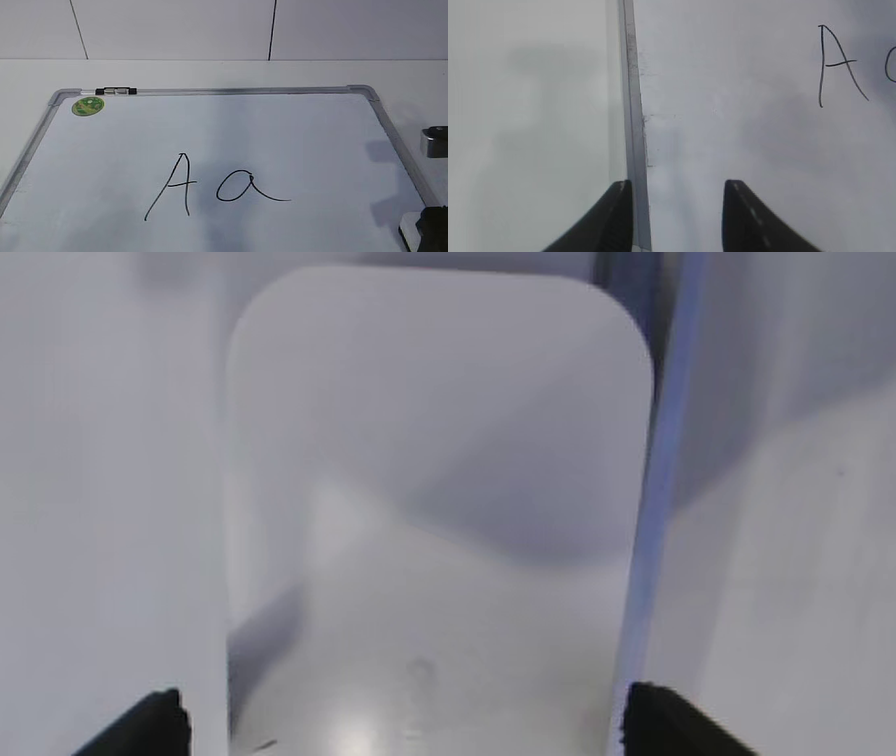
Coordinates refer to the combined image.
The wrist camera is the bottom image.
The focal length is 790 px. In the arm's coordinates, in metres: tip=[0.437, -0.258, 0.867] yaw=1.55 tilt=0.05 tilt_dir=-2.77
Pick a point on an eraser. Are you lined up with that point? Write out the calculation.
Eraser: pixel (431, 618)
Going straight down, the gripper lands at: (402, 710)
Gap right in the image ≈ 0.005 m
Gap up in the image ≈ 0.015 m
Image right, in the arm's axes = (cos(yaw), sin(yaw)) = (cos(1.55), sin(1.55)) = (0.021, 1.000)
Image up, in the arm's axes = (-sin(yaw), cos(yaw)) = (-1.000, 0.021)
Move = gap right × image right + gap up × image up = 0.005 × (0.021, 1.000) + 0.015 × (-1.000, 0.021) = (-0.015, 0.005) m
New position = tip + move = (0.437, -0.258) + (-0.015, 0.005) = (0.422, -0.253) m
Distance to move = √((-0.015)² + 0.005²) = 0.016 m
Lined up (within 0.02 m)? 0.016 < 0.02, so yes
